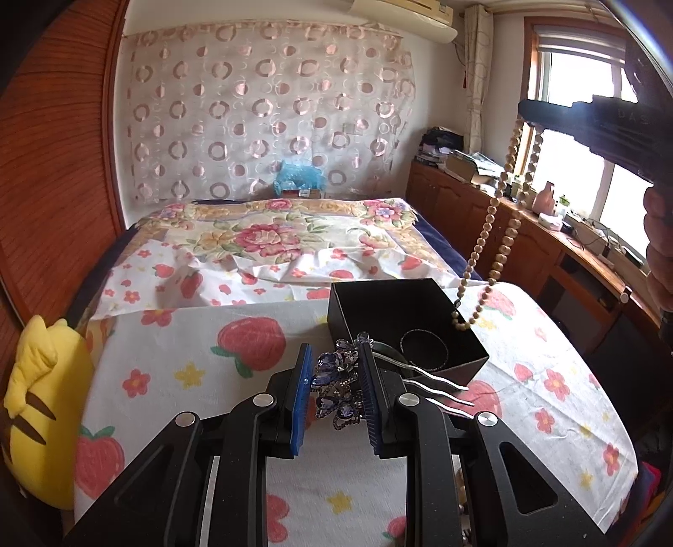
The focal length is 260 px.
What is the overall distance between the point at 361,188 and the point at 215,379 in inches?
81.78

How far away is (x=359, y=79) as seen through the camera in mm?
1497

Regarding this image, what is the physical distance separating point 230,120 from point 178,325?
71.64 inches

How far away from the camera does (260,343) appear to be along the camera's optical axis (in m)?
0.267

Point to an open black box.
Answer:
(404, 312)

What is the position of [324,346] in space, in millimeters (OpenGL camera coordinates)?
(-12, -65, -275)

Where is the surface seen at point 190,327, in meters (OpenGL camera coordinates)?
(-0.170, -0.049, -0.267)

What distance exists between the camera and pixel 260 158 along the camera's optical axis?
173.5cm

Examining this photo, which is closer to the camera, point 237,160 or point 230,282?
point 230,282

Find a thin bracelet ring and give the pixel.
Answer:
(424,349)

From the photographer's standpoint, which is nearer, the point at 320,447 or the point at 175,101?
the point at 320,447

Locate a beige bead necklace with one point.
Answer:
(488, 227)

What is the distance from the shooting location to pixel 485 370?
0.262 meters

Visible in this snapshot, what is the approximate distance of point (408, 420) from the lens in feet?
0.231

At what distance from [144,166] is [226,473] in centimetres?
221.9

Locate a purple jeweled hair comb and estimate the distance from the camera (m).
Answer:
[340, 385], 0.118 m

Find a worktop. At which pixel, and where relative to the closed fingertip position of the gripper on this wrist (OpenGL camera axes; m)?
[177, 349], offset (-0.174, -0.035, -0.109)

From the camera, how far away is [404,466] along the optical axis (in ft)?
0.570

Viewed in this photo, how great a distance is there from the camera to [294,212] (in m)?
1.235

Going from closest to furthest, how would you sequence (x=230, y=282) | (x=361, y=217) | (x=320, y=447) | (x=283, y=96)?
1. (x=320, y=447)
2. (x=230, y=282)
3. (x=361, y=217)
4. (x=283, y=96)

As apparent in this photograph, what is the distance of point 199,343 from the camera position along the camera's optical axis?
0.252m

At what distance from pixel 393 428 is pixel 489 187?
6.090 ft
